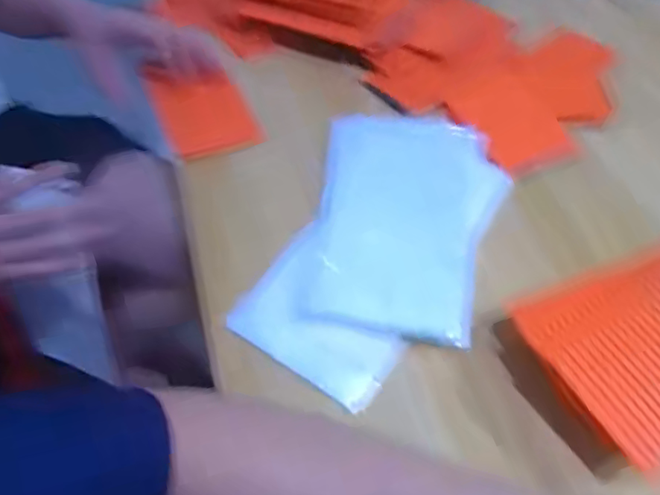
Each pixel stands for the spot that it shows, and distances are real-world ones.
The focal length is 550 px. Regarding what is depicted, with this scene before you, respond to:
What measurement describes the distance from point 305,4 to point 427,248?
379 millimetres

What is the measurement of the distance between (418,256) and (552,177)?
0.193 meters

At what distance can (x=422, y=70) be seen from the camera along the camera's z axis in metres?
0.691

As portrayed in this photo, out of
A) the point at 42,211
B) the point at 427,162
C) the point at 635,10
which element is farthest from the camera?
the point at 635,10

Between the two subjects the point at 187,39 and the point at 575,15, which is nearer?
the point at 187,39

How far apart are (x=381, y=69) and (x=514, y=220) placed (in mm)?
263

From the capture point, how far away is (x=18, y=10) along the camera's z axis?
27.28 inches

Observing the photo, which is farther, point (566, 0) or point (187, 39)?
point (566, 0)

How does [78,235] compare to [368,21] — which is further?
[368,21]

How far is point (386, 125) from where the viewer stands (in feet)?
1.909

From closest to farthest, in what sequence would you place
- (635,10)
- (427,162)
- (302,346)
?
1. (302,346)
2. (427,162)
3. (635,10)

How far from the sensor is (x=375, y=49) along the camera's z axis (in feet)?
2.286

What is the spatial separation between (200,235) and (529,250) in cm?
39.9

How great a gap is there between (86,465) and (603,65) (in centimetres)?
74.0

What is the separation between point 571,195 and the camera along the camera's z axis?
1.848 feet

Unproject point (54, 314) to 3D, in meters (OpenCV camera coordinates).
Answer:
(-0.325, 0.079, 0.653)

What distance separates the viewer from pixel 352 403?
41.9 cm

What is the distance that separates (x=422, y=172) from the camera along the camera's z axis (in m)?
0.526

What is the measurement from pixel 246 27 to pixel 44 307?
1.388 ft

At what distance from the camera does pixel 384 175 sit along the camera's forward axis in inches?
20.82

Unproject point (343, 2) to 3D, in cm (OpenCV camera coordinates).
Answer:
(1.6, -29.9, 67.7)

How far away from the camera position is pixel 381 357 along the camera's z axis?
439 millimetres

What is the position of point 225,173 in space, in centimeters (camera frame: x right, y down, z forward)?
(-12.6, -8.9, 66.6)
